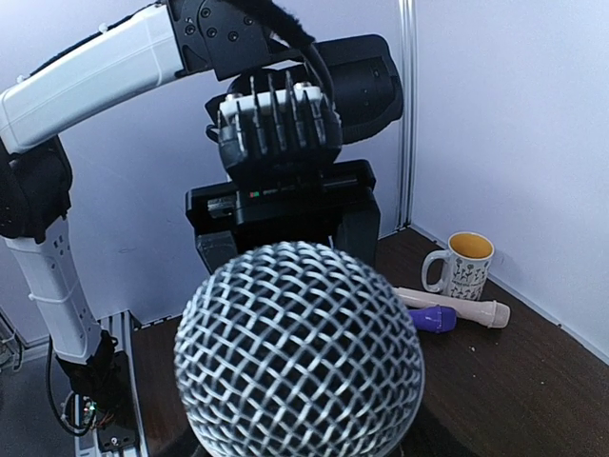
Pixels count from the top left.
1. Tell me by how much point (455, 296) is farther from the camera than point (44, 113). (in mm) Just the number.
361
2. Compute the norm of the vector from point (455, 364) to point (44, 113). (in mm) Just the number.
599
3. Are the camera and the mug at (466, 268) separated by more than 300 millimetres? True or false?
True.
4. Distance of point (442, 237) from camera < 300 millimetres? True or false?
False.
